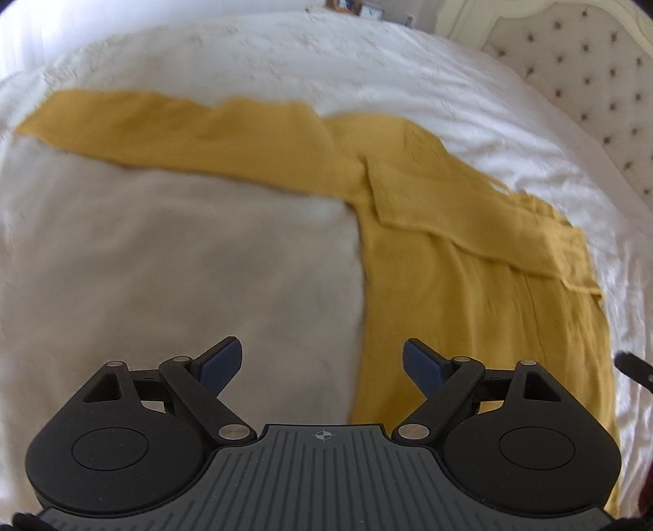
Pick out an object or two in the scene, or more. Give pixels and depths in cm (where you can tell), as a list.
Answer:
- sweater (469, 253): 27.5 cm
- bed (183, 265): 19.3 cm
- headboard (591, 81)

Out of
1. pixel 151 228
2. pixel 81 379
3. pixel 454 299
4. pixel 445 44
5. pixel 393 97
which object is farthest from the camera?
pixel 445 44

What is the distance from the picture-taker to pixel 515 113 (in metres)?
0.596

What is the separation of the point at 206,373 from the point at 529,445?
4.02 inches

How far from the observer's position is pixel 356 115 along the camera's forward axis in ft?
1.112

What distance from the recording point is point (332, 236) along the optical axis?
0.240 meters

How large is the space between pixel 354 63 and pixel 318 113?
23.2 centimetres

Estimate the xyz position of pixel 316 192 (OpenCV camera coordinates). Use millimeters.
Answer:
(-6, -68, 257)

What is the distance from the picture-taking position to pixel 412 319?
0.697 ft

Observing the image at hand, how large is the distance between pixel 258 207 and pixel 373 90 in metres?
0.306

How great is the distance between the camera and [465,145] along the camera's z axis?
1.323ft

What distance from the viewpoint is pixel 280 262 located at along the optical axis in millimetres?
216

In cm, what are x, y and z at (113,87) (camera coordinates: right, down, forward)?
(-26.4, -23.2, 25.9)

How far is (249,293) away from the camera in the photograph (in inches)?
7.81

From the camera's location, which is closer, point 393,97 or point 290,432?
point 290,432

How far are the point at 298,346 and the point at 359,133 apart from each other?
0.251m

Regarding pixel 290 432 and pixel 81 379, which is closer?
pixel 290 432

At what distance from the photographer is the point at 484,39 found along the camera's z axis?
99.0cm
